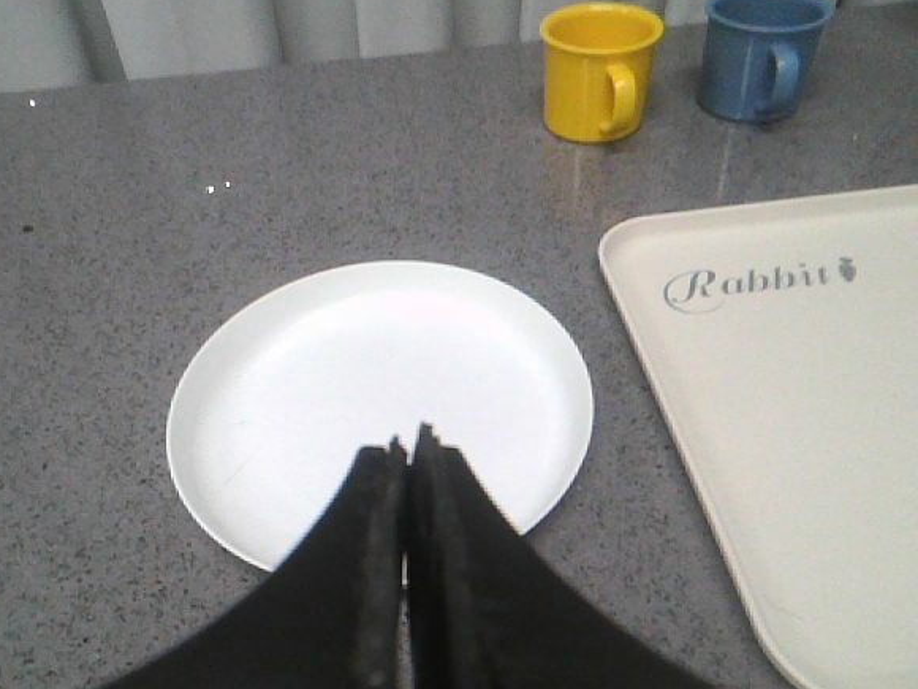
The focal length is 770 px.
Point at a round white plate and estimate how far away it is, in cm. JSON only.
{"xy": [356, 354], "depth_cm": 39.0}
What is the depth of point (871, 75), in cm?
55.7
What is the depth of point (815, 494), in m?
0.31
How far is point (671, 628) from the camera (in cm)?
27.4
